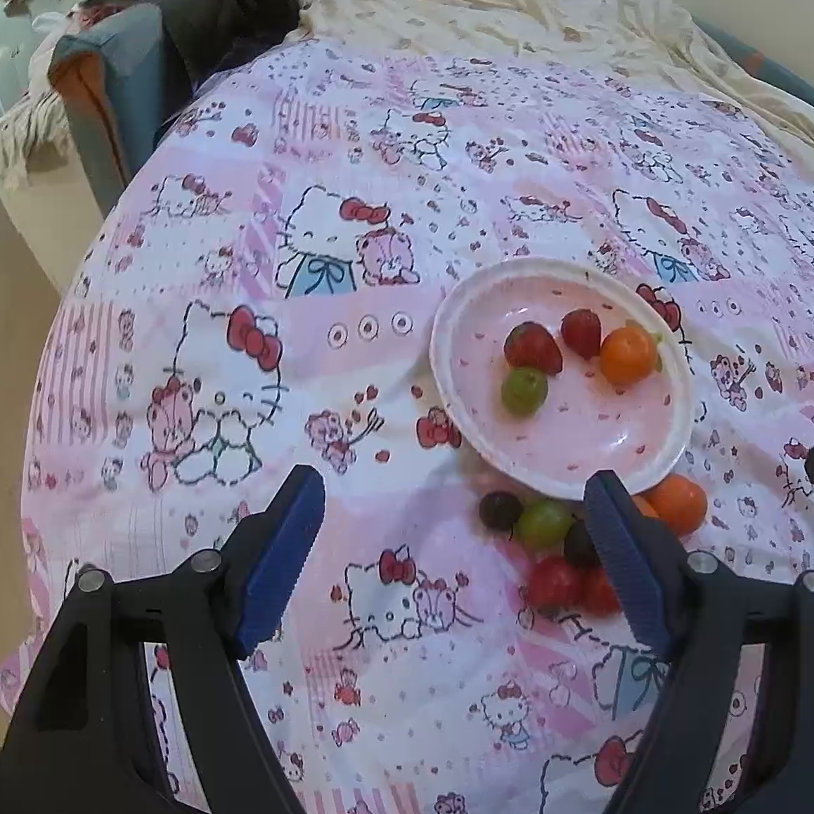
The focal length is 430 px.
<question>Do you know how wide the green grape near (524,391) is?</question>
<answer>Roughly 2.9 cm.</answer>
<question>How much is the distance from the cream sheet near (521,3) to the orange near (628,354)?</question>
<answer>Roughly 125.9 cm.</answer>
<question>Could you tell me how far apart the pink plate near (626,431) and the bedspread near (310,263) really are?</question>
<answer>Roughly 26.5 cm.</answer>
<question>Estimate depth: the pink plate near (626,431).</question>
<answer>Roughly 29.2 cm.</answer>
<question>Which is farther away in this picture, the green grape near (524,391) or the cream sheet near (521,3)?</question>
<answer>The cream sheet.</answer>
